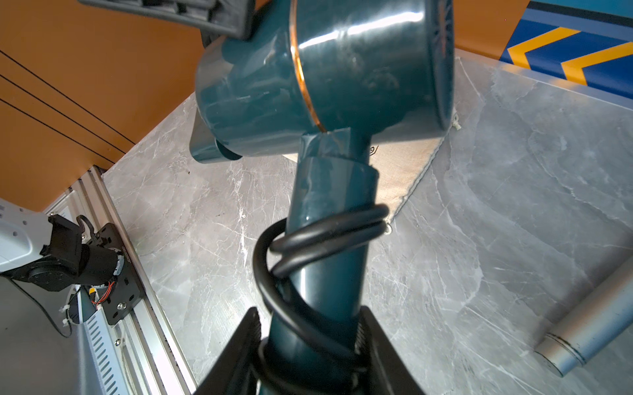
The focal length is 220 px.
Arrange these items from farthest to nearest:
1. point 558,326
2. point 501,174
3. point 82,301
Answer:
point 82,301, point 501,174, point 558,326

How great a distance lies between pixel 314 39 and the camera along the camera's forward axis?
65 millimetres

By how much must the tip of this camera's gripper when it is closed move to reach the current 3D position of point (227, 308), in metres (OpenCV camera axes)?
(-0.131, 0.121, 0.256)

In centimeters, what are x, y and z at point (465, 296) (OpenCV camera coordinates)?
(20.1, 12.5, 28.5)

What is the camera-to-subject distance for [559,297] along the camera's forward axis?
262mm

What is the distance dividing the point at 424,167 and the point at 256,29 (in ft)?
1.127

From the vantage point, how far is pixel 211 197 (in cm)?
44.9

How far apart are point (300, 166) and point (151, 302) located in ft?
1.498

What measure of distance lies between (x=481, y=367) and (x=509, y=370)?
0.027 metres

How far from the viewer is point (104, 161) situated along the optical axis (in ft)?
1.976

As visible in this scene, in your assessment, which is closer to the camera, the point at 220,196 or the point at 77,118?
the point at 220,196

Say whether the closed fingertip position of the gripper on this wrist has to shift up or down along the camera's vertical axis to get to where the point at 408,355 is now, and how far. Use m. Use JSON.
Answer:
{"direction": "down", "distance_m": 0.138}

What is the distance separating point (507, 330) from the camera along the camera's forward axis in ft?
0.859

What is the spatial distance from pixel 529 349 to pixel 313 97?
0.363 metres

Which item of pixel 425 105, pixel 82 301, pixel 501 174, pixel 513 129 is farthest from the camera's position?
pixel 82 301

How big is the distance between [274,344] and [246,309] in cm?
31.2

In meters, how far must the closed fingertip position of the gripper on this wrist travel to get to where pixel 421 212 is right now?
0.299

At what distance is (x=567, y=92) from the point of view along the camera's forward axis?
36.1 cm

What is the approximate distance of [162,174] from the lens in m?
0.511

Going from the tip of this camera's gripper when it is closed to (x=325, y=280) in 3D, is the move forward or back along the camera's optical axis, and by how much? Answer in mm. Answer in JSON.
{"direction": "back", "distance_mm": 29}

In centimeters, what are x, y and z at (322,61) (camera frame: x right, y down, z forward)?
(0.4, -3.6, 6.6)

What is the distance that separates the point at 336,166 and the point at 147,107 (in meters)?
0.723

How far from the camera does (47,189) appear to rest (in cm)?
55.2

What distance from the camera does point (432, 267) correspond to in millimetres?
307

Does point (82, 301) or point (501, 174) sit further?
point (82, 301)

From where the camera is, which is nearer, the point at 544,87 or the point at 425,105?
the point at 425,105

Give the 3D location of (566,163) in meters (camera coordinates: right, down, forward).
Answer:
(0.370, -0.039, 0.318)
